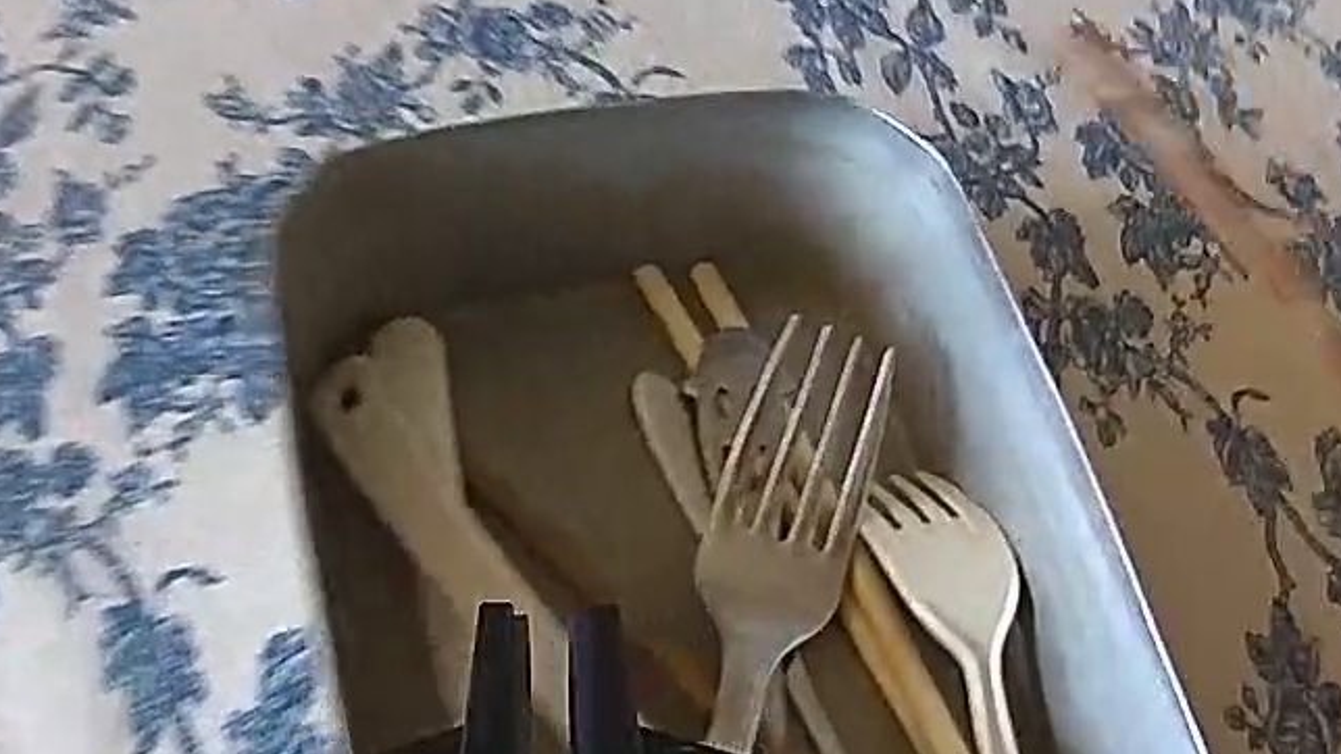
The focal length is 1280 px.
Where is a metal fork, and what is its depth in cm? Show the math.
Position in the image: (779, 530)
Endpoints: (708, 519), (849, 556)
Span in pixels = sqrt((849 - 708)^2 + (556 - 519)^2) = 146 px
Actual span: about 2.7 cm
Distance from the camera = focal length * actual span / span in pixels = 1280 * 2.7 / 146 = 23.7 cm
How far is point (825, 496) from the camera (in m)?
0.23
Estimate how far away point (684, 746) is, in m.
0.10
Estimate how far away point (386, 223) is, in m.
0.23
